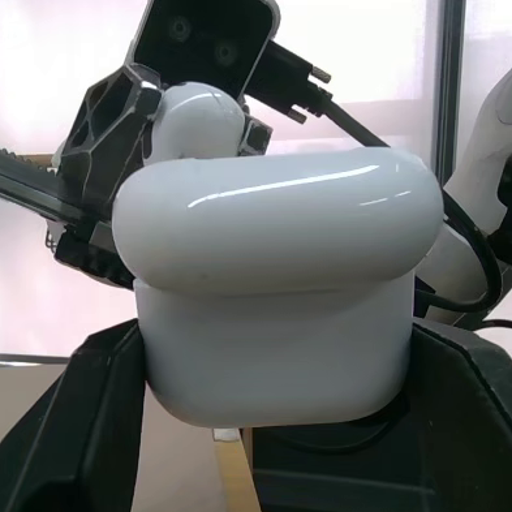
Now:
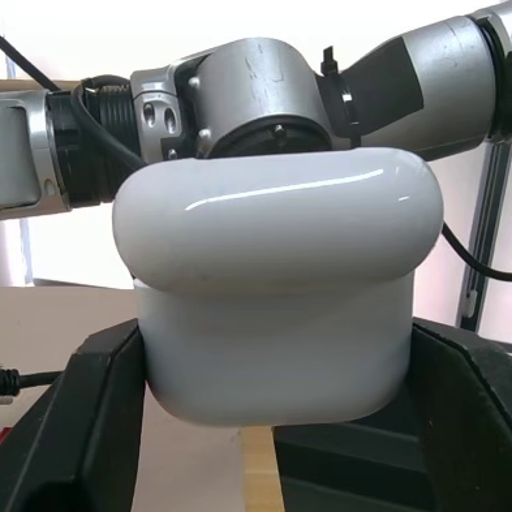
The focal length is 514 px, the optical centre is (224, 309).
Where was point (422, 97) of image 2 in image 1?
hidden
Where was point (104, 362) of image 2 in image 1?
on the gripper
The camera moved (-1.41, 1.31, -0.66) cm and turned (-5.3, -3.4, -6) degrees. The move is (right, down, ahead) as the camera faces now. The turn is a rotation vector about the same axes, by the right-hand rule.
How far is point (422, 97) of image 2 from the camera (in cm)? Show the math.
Same point in image 1: hidden, so can't triangulate
Depth by eye: about 24.9 cm
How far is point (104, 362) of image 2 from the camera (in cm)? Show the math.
Same point in image 1: it moves with the camera, so can't triangulate
Depth by eye: about 8.0 cm
